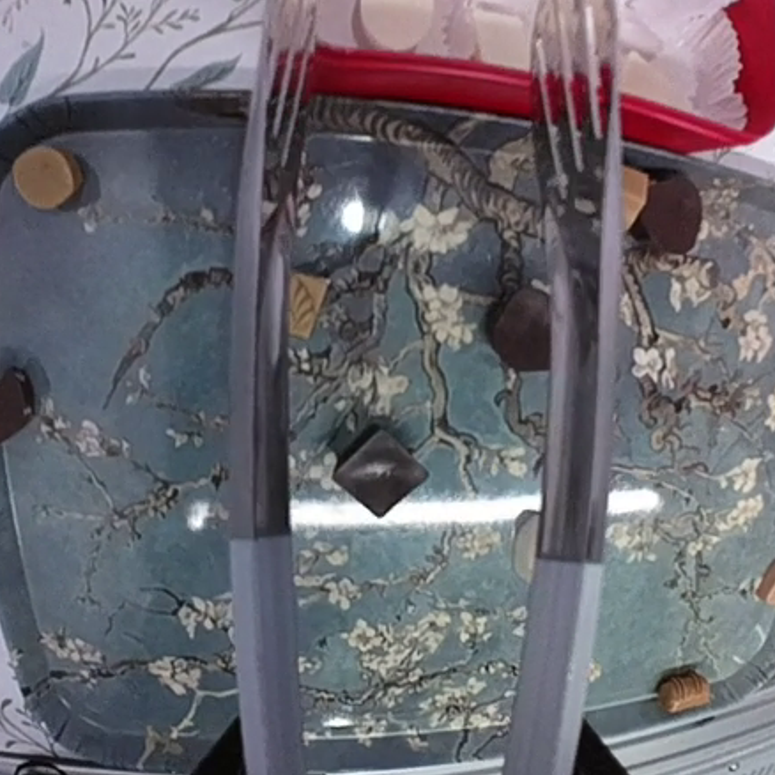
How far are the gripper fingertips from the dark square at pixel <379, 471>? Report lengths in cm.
about 13.3 centimetres

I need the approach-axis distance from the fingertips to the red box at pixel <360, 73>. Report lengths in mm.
about 130 millimetres

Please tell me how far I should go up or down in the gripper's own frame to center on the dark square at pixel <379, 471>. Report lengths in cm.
down: 3.0 centimetres

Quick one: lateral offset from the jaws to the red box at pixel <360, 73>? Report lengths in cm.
left: 1.5 centimetres

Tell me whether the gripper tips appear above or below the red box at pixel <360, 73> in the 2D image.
below

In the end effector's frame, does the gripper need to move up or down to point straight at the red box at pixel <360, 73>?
up

